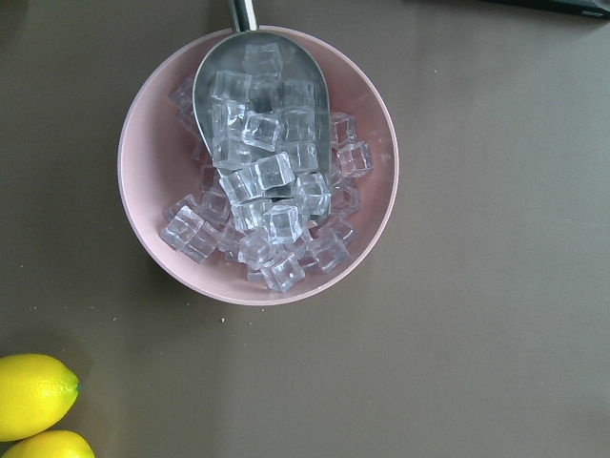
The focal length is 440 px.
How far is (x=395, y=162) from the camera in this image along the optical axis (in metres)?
0.314

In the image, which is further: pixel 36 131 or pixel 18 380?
pixel 36 131

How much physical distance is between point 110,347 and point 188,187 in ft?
0.546

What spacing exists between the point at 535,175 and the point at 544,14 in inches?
6.06

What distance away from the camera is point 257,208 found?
32.7cm

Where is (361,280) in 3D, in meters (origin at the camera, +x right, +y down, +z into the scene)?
(0.052, 0.049, 0.412)

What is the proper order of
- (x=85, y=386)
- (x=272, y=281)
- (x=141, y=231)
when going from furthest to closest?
(x=85, y=386)
(x=272, y=281)
(x=141, y=231)

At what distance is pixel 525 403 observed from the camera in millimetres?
413

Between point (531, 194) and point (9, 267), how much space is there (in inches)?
19.34

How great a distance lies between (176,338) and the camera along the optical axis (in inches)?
16.05

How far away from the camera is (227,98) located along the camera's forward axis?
32.4cm

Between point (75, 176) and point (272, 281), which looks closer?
point (272, 281)

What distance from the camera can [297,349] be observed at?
41.0cm

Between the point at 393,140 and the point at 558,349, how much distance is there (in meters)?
0.269

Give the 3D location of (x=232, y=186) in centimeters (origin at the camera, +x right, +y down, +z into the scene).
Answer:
(-5.5, -3.1, 32.8)

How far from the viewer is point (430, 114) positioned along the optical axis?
1.361 feet

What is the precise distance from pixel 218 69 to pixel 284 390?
0.931 ft

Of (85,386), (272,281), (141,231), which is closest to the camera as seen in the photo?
(141,231)

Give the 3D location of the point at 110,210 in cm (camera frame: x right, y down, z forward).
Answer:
(-18.1, -1.6, 40.8)

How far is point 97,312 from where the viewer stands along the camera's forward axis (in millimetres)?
406

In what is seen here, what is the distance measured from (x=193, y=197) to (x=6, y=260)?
0.634ft

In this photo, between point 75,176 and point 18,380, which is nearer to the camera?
point 18,380

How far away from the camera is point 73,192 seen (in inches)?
16.03
